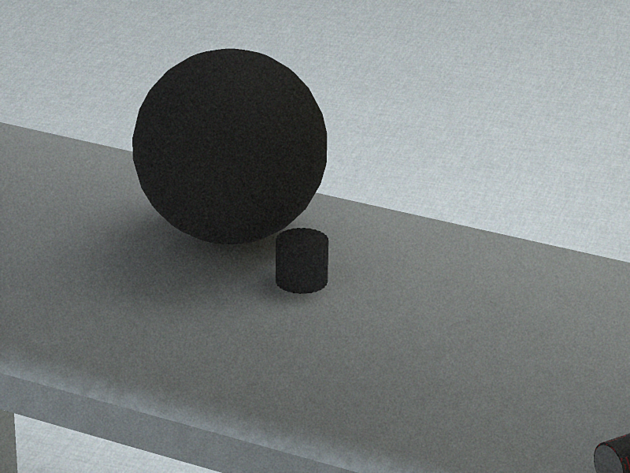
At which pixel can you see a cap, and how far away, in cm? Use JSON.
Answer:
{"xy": [302, 260], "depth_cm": 66.1}

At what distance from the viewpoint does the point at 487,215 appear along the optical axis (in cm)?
125.0

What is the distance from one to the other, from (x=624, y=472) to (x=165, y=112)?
0.20m

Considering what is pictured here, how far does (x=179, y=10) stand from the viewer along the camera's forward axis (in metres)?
1.56

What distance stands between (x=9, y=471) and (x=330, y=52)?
68.9 centimetres

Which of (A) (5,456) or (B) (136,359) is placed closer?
(B) (136,359)

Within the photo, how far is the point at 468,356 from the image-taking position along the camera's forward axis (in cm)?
63.1

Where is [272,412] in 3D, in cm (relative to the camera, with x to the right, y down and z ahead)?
(-1.3, 5.2, 60.0)

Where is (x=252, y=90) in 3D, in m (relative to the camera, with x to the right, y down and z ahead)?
(-0.021, -0.048, 0.662)

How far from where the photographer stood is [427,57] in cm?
148.1

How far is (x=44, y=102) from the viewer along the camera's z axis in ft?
4.58

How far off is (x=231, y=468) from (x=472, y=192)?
704mm

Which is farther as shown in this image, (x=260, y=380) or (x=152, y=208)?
(x=152, y=208)

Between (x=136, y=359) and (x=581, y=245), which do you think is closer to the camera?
(x=136, y=359)

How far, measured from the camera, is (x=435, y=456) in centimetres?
58.0

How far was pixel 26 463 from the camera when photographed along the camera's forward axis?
0.99 m

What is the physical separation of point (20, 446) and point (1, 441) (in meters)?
0.17

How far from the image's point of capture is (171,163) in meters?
0.66
